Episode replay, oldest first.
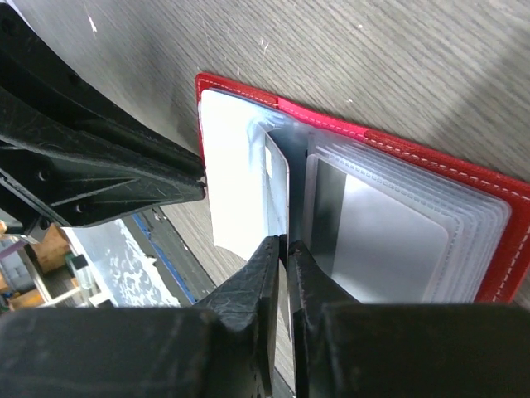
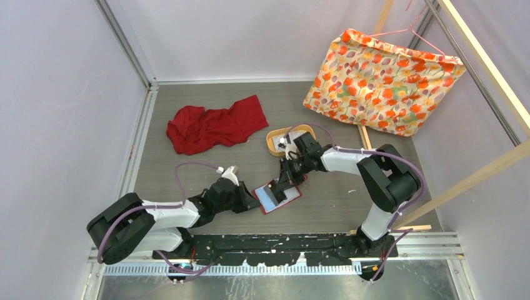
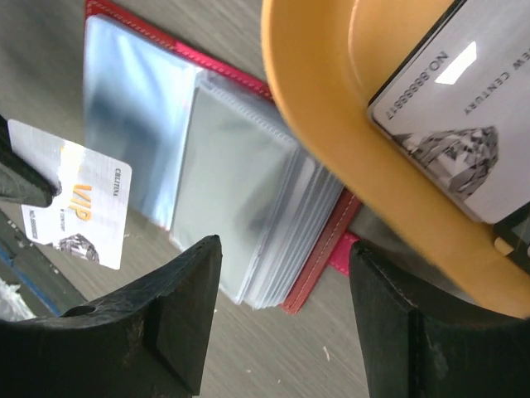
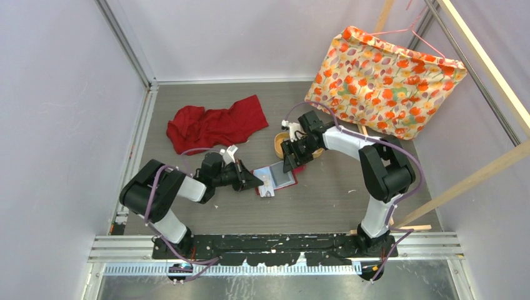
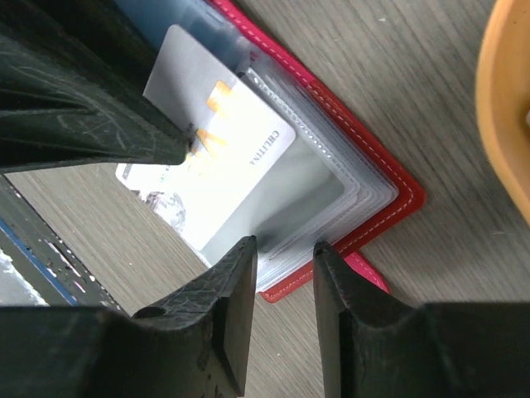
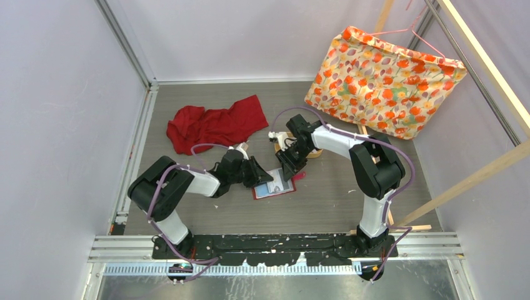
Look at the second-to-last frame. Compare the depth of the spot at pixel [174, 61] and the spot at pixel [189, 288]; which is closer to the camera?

the spot at pixel [189, 288]

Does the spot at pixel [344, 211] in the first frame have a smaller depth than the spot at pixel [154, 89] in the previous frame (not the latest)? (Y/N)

Y

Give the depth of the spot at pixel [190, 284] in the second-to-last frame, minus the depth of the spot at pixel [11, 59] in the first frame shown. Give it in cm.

-6.9 cm

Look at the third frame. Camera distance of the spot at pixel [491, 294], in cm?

9.7 cm

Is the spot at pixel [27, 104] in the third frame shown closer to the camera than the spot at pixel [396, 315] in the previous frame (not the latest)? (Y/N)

N

